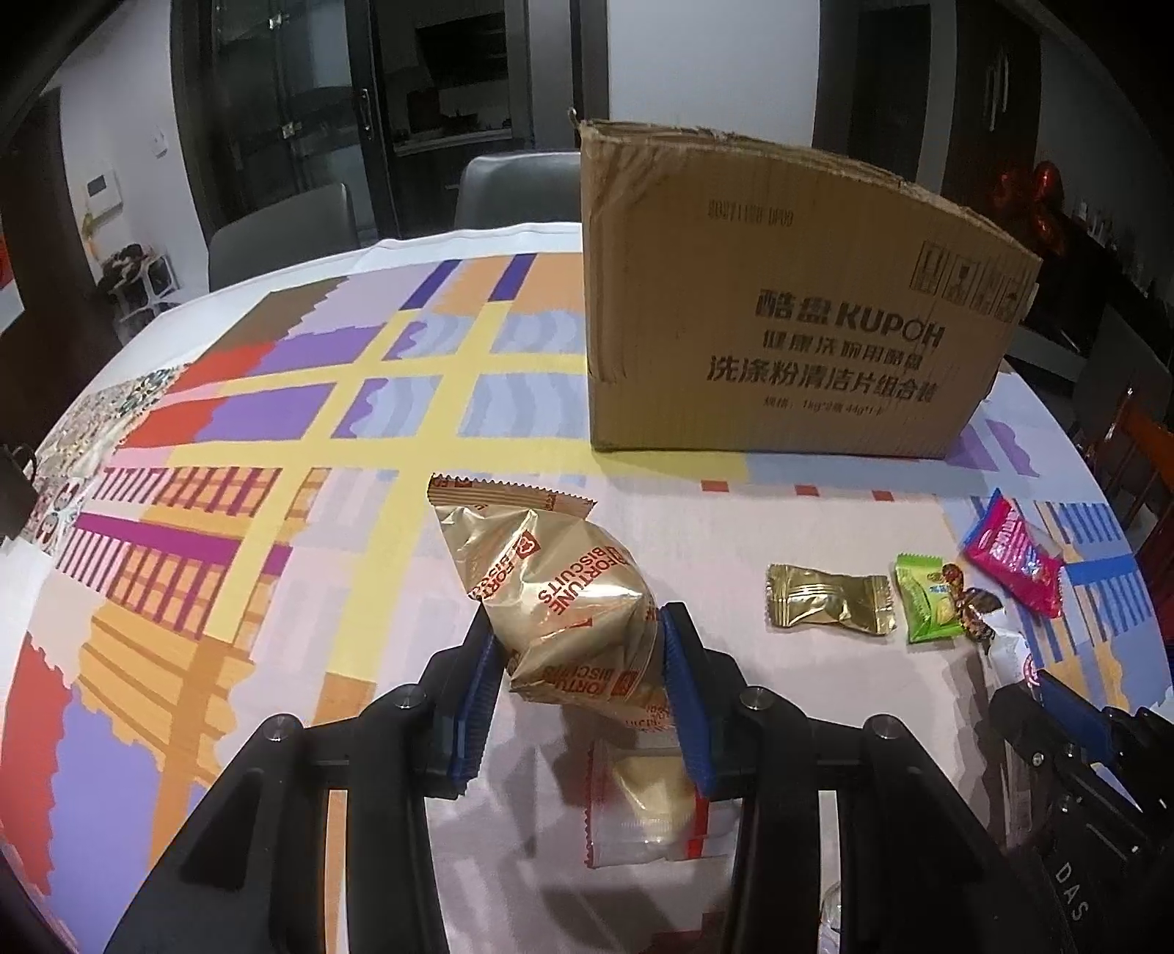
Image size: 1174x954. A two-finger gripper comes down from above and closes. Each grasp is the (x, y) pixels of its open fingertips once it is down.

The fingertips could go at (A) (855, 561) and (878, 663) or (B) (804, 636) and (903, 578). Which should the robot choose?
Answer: A

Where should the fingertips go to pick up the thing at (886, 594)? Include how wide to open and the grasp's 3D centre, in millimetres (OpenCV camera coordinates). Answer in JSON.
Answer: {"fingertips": [[833, 562], [836, 654]], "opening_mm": 45, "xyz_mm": [107, 45, 165]}

